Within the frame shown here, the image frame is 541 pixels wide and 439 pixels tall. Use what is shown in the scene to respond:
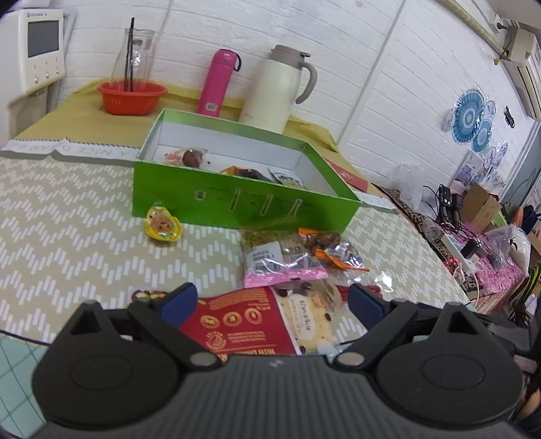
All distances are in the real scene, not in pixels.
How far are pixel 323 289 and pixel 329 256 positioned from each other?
4.6 cm

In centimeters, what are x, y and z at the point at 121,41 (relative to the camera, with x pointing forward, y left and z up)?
(44.6, 42.9, 50.2)

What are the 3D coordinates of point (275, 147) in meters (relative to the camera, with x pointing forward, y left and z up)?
(0.463, 0.006, 0.147)

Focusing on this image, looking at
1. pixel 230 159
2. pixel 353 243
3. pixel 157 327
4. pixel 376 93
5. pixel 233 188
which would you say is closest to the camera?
pixel 157 327

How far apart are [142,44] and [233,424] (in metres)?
0.653

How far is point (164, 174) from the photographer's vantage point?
0.226 metres

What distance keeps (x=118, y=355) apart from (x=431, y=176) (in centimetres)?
139.6

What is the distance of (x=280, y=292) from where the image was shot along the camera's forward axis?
8.83 inches

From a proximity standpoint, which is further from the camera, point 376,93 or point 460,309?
point 376,93

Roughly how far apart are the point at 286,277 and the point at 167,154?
0.268 m

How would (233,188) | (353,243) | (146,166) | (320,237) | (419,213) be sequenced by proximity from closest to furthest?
1. (146,166)
2. (233,188)
3. (320,237)
4. (353,243)
5. (419,213)

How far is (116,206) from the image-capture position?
24.7 cm

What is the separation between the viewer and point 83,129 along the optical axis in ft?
1.149

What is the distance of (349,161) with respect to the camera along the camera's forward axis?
3.069 ft

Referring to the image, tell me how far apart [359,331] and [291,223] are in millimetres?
152

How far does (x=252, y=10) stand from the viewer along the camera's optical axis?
505 millimetres

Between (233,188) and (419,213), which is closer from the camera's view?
(233,188)

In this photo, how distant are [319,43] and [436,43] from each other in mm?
539

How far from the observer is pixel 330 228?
341 mm

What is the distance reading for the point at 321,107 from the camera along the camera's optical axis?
0.767 meters

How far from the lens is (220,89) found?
1.899 feet

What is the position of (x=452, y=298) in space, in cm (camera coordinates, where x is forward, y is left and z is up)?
(36.0, -31.1, -13.3)
